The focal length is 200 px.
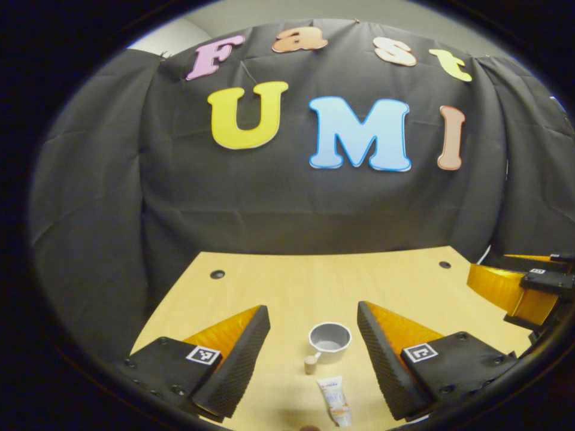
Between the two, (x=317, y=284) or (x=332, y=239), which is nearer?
(x=317, y=284)

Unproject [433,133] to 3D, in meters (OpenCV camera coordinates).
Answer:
(0.604, -0.410, 0.558)

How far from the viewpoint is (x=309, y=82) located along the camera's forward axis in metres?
0.574

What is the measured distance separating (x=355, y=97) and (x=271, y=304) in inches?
34.51

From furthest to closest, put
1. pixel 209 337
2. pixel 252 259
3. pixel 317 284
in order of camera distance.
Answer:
pixel 252 259, pixel 317 284, pixel 209 337

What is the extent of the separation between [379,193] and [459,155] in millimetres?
481

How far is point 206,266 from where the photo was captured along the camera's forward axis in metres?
0.684

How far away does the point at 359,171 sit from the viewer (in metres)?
0.668

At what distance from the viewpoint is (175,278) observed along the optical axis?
96.0 centimetres

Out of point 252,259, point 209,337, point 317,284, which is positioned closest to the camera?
point 209,337

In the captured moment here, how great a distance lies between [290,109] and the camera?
621mm

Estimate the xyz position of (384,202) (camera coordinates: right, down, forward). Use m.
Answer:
(0.389, -0.061, 0.695)

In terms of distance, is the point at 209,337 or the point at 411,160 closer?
the point at 209,337

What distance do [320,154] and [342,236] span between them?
0.391m

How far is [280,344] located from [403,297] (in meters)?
0.398

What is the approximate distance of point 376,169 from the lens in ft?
2.143

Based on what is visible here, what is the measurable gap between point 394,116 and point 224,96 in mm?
700

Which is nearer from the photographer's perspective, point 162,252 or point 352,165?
point 352,165

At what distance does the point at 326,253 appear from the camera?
0.802 metres

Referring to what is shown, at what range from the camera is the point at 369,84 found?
541mm

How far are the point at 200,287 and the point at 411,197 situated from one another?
90.1cm

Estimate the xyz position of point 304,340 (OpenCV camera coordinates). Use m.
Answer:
(0.029, 0.343, 0.366)

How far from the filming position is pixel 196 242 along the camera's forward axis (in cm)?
85.5
